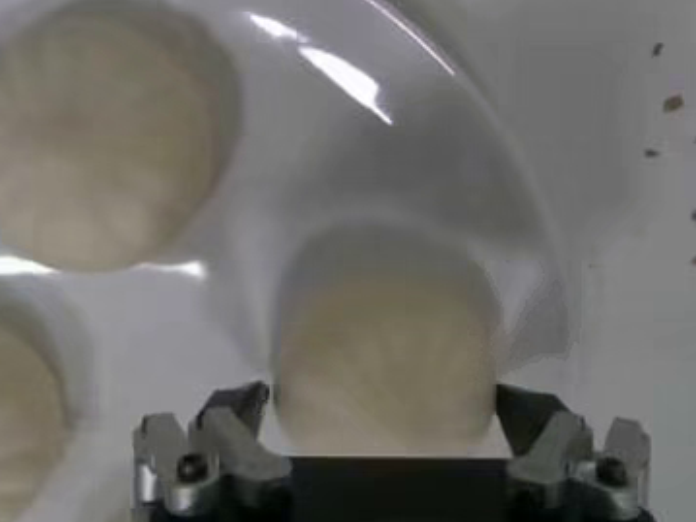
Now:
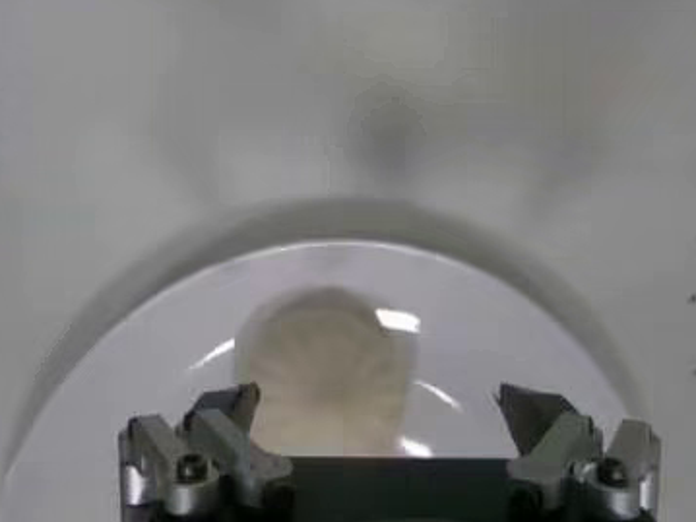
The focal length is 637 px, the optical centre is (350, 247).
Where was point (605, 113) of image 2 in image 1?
out of view
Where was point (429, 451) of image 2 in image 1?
[267, 244]
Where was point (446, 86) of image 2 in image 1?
out of view
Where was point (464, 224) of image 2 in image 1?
out of view
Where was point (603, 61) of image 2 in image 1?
out of view
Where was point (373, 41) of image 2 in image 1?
out of view
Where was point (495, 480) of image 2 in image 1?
on the gripper
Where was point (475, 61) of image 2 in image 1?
out of view
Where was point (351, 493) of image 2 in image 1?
on the gripper
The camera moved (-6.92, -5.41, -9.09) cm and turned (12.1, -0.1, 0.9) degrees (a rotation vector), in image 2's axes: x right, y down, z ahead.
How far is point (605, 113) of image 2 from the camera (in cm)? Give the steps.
Same point in image 1: out of view, so can't triangulate
Estimated depth ≈ 34.8 cm
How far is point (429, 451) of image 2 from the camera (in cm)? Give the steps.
Same point in image 1: (267, 244)
Lens distortion: small
With the camera's turn undone = (267, 244) rotated by (-12.1, 0.1, -0.9) degrees = (267, 382)
Parallax in x = 267 − 429 = -162 px
Pixels from centre = 267 − 350 = -83 px
Depth = (focal length × move right − pixels from centre × move ahead) ÷ parallax = (637 × (-6.92) − (-83) × (-9.09)) ÷ (-162) = (-4408.04 − 754.47) ÷ (-162) = -5162.51 ÷ (-162) = 31.9 cm
